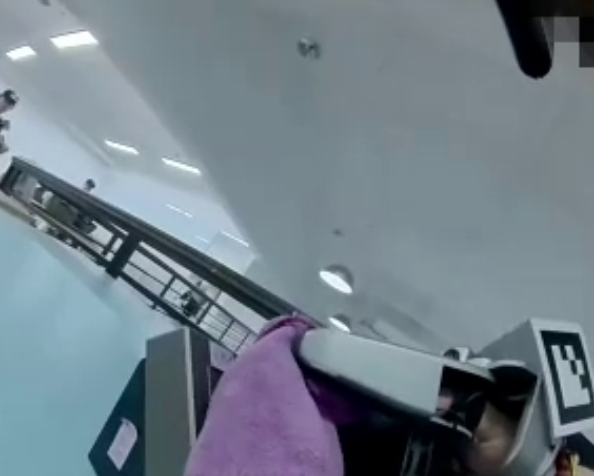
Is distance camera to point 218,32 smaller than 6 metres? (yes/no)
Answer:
yes
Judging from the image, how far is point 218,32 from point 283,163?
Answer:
1.73 metres
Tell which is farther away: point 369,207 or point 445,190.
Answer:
point 369,207
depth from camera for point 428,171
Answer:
3.62 metres
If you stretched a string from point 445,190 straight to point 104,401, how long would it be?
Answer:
4.00 metres
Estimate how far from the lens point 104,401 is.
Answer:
0.21 metres
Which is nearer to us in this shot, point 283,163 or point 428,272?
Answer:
point 283,163
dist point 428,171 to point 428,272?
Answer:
1.76 metres
